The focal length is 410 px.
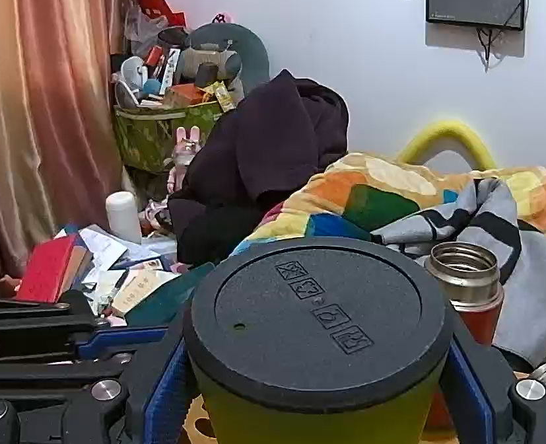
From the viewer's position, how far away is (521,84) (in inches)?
53.70

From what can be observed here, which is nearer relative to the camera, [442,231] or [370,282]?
[370,282]

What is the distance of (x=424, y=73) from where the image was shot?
156.6cm

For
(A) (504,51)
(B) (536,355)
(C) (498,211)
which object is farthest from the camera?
(A) (504,51)

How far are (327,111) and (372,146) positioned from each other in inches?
32.34

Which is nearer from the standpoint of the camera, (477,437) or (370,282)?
(477,437)

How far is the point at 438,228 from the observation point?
59.0 centimetres

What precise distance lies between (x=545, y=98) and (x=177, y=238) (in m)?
1.471

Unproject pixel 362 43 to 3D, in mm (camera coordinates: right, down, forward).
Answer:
(382, -786, 1654)

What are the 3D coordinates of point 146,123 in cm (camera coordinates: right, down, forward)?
(-59.6, -45.1, 181.4)

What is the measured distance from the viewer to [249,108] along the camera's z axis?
1.032 metres

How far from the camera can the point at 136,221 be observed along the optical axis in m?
1.070

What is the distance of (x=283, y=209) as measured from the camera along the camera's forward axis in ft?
2.691

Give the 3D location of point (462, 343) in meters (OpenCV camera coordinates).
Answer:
(0.047, 0.031, 0.091)

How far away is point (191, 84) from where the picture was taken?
6.030 feet

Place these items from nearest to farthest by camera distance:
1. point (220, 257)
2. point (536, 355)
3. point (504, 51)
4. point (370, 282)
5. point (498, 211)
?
point (370, 282)
point (536, 355)
point (498, 211)
point (220, 257)
point (504, 51)

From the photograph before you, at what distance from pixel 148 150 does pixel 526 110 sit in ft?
5.598

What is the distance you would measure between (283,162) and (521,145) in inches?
44.33

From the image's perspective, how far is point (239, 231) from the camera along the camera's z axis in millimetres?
823

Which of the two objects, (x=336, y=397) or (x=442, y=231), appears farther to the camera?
(x=442, y=231)

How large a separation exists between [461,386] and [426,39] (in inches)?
68.26

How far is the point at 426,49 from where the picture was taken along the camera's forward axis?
4.983 feet

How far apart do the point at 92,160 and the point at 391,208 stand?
1535 mm
